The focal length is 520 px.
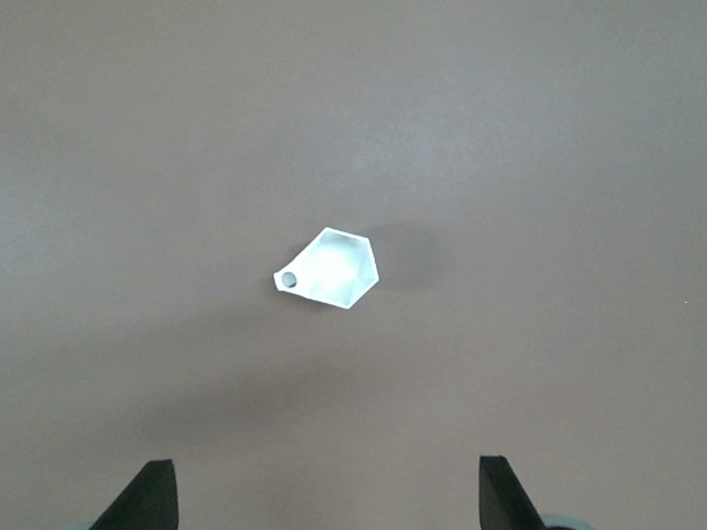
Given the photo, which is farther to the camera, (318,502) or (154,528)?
(318,502)

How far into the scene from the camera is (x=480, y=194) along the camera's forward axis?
62.0 cm

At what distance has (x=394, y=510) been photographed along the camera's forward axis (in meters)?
0.67

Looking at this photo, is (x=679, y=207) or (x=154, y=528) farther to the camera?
(x=679, y=207)

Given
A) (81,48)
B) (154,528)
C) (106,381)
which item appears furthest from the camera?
(106,381)

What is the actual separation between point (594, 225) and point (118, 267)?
586mm

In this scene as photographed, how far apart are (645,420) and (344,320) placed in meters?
0.41

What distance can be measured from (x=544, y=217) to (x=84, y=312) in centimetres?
58.0

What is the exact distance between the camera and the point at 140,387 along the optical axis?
65.4cm

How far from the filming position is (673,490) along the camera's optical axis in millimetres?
661

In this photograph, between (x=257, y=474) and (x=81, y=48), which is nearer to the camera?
(x=81, y=48)

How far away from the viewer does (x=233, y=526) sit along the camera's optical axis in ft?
2.21

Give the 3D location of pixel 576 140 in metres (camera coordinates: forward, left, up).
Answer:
(0.610, -0.266, 0.149)

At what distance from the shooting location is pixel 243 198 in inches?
24.61

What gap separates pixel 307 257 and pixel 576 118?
35.9cm

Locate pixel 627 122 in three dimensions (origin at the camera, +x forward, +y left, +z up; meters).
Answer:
(0.606, -0.327, 0.169)

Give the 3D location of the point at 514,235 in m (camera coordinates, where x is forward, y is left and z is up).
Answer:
(0.625, -0.197, 0.035)

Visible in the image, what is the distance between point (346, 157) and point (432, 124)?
109mm

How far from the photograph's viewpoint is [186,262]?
2.082 ft

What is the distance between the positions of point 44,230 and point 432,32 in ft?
1.71

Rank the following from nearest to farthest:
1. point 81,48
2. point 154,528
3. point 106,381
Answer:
point 154,528
point 81,48
point 106,381

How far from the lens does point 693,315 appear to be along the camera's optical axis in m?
0.63

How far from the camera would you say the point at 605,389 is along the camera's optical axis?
2.118 feet
